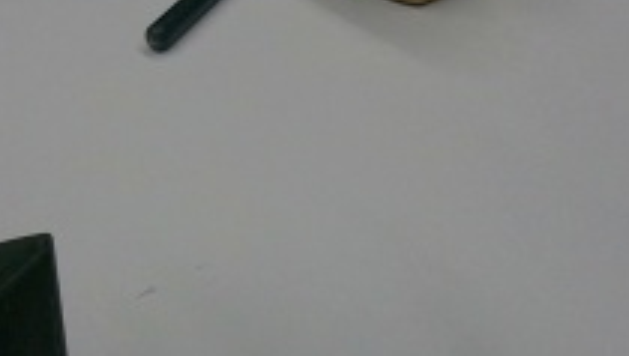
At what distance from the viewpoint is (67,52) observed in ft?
0.991

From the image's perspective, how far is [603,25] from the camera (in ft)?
1.134

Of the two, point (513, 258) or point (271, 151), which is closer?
point (513, 258)

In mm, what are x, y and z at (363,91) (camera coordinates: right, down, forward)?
(22, -38, 293)

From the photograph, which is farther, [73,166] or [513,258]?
[73,166]

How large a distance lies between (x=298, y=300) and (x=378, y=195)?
0.188ft

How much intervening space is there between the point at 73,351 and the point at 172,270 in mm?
40

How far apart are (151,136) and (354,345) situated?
4.82 inches

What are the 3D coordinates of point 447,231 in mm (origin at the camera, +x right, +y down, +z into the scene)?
(48, 20, 234)

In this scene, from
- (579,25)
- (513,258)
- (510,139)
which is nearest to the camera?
(513,258)

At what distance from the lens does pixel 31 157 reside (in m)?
0.251

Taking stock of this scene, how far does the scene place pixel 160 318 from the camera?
0.660ft

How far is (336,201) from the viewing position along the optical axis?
242mm

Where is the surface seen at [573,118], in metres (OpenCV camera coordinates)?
(0.114, -0.026, 0.287)

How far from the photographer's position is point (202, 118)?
0.896 ft

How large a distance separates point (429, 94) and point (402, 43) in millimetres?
42

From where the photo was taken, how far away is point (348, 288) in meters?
0.213

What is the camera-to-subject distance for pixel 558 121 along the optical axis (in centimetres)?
28.5

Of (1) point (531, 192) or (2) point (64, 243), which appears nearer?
(2) point (64, 243)

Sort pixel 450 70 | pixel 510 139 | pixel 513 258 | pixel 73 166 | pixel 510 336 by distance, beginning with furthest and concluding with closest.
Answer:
pixel 450 70 > pixel 510 139 > pixel 73 166 > pixel 513 258 > pixel 510 336

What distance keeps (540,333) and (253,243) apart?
99mm

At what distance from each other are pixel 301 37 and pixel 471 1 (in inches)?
3.98

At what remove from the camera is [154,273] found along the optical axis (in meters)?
0.214
